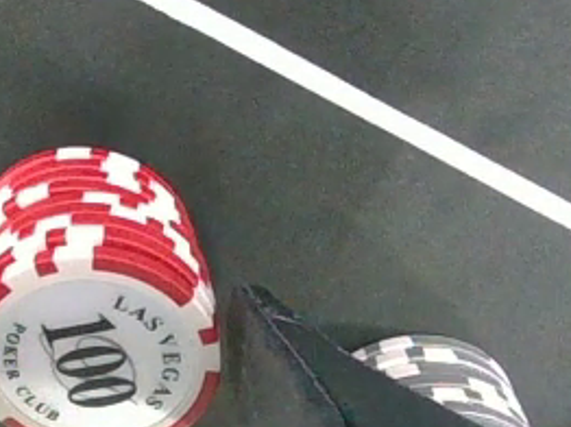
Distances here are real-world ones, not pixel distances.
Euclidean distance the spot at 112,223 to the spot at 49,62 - 3 centimeters
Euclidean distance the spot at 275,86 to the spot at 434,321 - 6 centimeters
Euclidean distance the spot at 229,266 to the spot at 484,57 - 6 centimeters
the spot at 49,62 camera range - 14 centimeters
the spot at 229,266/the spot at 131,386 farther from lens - The spot at 229,266
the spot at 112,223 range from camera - 13 centimeters
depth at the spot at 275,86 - 14 centimeters
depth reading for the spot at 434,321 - 17 centimeters
